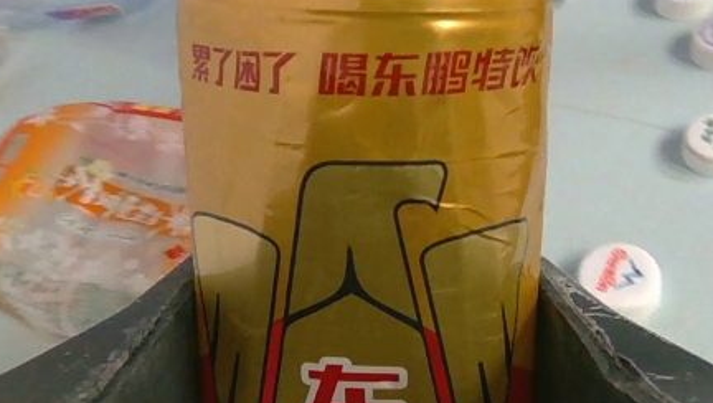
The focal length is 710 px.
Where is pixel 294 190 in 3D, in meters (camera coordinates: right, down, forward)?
(-0.009, -0.002, 0.099)

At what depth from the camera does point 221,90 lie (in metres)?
0.101

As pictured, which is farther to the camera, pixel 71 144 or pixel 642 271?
pixel 71 144

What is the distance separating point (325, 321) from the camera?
104 millimetres

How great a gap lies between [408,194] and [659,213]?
0.777 ft

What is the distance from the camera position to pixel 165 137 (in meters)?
0.352

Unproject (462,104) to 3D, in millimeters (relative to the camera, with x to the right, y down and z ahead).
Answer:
(14, -13, 96)

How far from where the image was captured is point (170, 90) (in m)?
0.467

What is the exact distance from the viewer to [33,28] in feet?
1.880

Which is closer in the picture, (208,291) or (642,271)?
(208,291)

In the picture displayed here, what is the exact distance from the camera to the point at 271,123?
98 millimetres

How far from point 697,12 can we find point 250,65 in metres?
0.346

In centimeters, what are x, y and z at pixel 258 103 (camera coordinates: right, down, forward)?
(-1.3, -1.4, 9.8)

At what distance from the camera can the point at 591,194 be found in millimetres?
317

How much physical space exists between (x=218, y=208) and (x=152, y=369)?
2.5cm

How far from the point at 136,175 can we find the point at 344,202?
0.269 meters

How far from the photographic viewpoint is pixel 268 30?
94mm

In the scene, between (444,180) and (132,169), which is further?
(132,169)

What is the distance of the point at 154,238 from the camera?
1.066 ft

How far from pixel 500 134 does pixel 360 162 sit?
0.068 ft

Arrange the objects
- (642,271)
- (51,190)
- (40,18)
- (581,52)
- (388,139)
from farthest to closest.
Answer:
(40,18)
(581,52)
(51,190)
(642,271)
(388,139)

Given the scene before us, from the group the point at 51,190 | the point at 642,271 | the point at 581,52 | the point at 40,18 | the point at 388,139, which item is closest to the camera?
the point at 388,139

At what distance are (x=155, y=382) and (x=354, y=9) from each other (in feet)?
0.192
